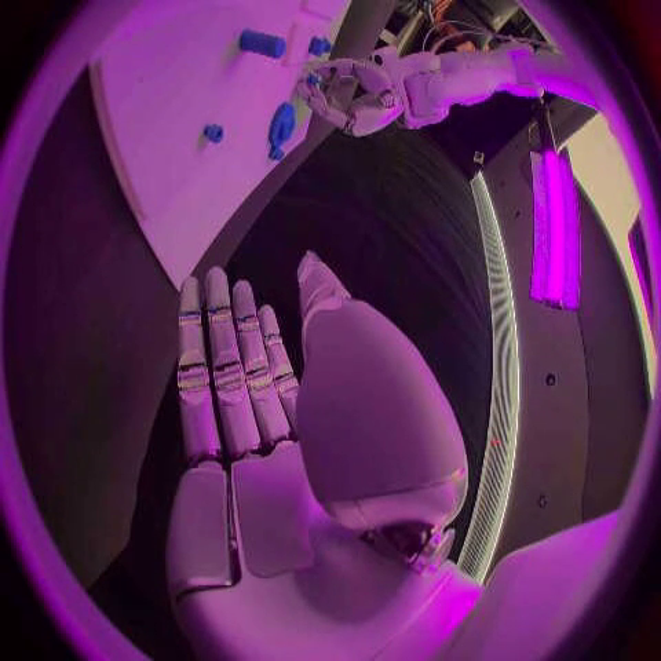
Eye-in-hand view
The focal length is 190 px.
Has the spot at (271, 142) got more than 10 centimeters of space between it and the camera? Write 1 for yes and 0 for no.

1

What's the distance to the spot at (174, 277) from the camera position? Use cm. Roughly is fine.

17 centimeters or so.

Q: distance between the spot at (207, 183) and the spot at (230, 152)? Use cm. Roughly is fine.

Just about 4 centimeters.

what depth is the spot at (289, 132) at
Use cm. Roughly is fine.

I'd say 23 centimeters.

